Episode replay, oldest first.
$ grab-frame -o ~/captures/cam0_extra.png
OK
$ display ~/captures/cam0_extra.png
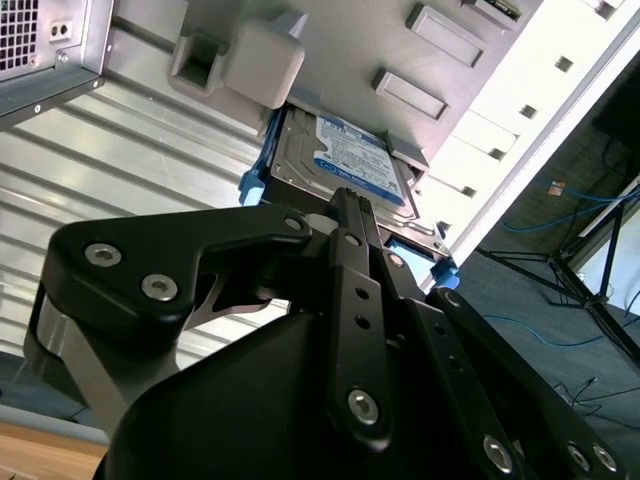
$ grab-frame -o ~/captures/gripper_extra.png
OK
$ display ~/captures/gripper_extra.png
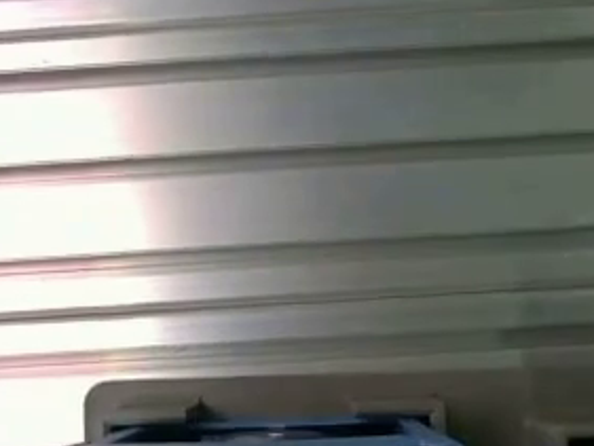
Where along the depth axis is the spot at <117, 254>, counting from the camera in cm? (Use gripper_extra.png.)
34.7 centimeters
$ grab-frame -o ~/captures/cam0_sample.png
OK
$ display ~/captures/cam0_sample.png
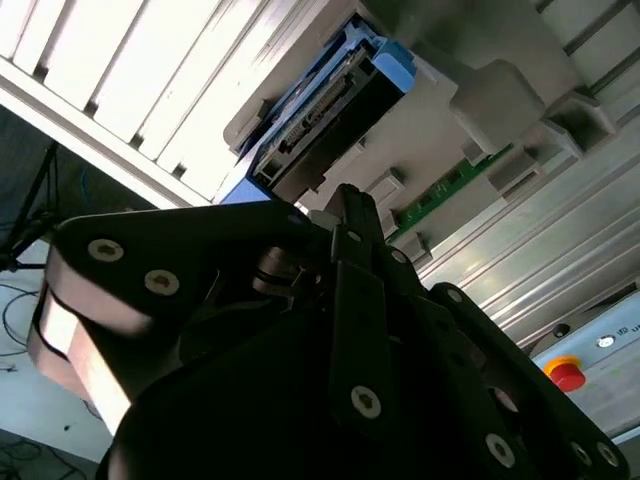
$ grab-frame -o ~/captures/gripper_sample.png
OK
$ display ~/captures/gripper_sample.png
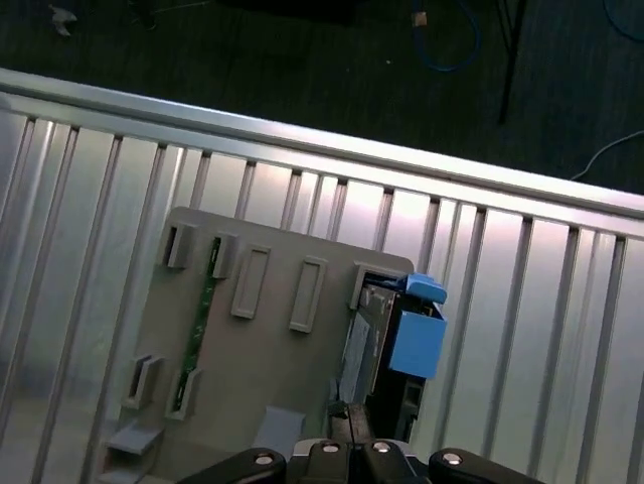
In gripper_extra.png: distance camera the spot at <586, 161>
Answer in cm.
34.9 centimeters
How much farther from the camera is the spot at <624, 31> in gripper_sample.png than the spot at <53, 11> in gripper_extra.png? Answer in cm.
80.2 centimeters
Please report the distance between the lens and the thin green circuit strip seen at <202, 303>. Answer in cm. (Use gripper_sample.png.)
30.2 centimeters
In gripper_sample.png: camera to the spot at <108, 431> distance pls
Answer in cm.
32.4 centimeters
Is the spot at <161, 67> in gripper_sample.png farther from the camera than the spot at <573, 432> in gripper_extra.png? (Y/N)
Y
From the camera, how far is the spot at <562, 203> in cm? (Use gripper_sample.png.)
33.5 centimeters
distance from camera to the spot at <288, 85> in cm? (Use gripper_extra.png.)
35.6 centimeters
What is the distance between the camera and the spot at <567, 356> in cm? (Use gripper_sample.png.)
32.5 centimeters
